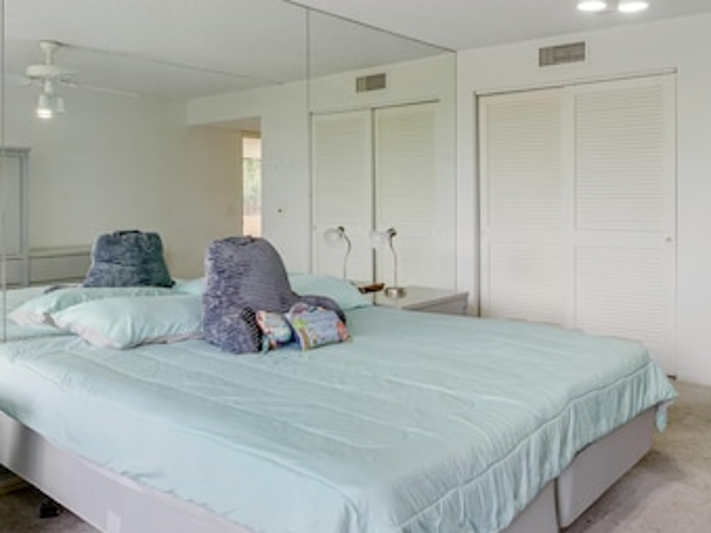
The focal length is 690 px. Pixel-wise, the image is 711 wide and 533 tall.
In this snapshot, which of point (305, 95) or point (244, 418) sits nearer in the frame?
point (244, 418)

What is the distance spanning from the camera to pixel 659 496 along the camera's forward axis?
291 cm

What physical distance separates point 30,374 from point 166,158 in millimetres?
1315

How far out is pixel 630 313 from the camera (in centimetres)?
486

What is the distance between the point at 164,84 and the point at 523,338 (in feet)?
7.18

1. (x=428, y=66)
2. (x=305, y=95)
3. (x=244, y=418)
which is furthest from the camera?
(x=428, y=66)

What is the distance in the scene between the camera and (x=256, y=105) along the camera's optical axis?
13.0ft

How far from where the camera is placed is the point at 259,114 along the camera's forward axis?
156 inches

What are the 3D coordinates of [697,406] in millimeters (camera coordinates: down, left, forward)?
(820, -2024, 4124)

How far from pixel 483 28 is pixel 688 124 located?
151 cm

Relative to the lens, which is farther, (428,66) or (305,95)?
(428,66)

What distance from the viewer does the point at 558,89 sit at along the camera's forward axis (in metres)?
5.03

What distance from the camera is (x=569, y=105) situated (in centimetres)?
497

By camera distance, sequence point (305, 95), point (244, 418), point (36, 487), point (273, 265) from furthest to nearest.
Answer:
point (305, 95) → point (273, 265) → point (36, 487) → point (244, 418)

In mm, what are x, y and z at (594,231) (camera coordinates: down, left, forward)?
(-254, -1718, 4946)

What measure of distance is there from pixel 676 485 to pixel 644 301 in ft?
6.58

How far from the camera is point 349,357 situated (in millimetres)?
2802

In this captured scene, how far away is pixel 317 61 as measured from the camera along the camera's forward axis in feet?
14.3

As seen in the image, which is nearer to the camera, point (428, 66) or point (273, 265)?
point (273, 265)

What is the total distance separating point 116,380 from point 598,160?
12.2 feet

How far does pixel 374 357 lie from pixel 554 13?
2.78 meters

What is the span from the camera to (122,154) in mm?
3315

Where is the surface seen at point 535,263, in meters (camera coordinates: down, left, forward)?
(-0.03, -1.38, 5.28)
